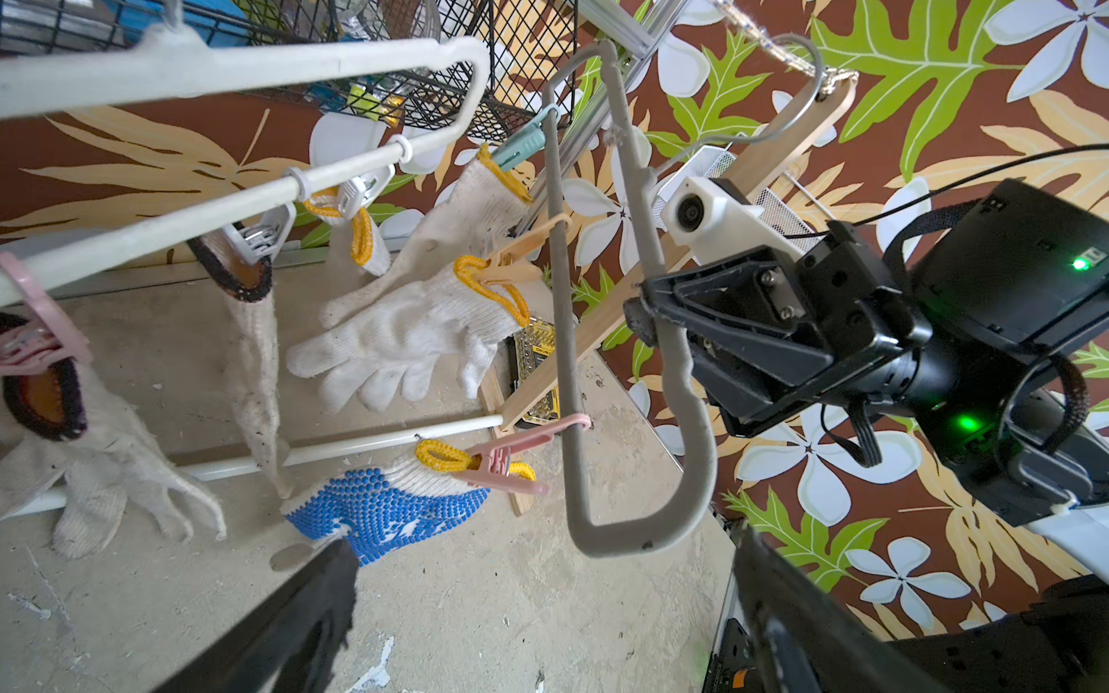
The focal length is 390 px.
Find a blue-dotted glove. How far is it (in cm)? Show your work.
Location: (387, 509)
Opposite edges: (371, 467), (404, 545)
Size in the image = √((404 − 371)² + (545 − 467)²) = 85 px
Real size ≈ 6.2 cm
Depth = focal length × real size / size in the image = 390 × 6.2 / 85 = 28.4 cm
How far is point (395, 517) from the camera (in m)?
0.265
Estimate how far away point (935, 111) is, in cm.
47.6
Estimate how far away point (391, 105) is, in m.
0.258
